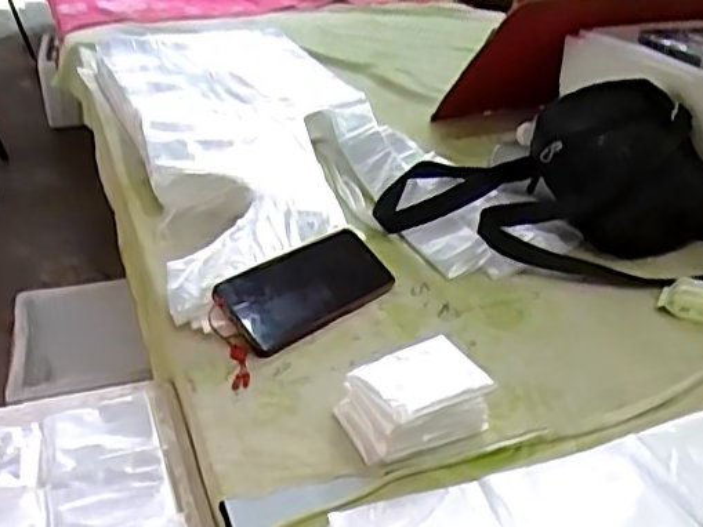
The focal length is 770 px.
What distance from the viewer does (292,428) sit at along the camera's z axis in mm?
577

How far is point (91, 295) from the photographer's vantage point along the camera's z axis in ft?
5.284

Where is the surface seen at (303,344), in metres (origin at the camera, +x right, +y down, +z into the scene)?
(-0.042, 0.070, 0.667)

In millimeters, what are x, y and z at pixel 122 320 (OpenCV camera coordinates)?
(-510, 127, 1724)

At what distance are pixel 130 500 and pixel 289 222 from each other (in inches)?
12.06

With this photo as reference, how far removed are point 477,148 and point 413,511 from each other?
684mm

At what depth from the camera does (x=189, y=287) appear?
2.322ft

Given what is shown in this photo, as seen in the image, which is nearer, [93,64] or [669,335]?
[669,335]

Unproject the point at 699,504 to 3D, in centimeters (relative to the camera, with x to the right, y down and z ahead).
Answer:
(22.2, 15.4, 49.3)

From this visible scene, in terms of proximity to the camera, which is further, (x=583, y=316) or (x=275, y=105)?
(x=275, y=105)

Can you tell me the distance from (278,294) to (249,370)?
3.47 inches

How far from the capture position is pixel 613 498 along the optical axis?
501 millimetres

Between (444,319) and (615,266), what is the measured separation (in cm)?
19.3

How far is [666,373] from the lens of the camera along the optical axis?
0.613 m

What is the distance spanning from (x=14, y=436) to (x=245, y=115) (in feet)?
1.892

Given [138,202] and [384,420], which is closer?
[384,420]

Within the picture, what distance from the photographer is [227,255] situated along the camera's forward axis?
2.313 ft

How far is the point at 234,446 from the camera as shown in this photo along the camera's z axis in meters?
0.552

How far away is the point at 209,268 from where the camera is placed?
697 millimetres

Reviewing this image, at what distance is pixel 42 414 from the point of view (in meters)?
0.642

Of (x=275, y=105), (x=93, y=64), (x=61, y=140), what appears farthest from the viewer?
(x=61, y=140)

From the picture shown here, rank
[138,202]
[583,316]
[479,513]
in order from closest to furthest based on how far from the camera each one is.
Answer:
[479,513], [583,316], [138,202]

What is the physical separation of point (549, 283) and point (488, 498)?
29.0 cm
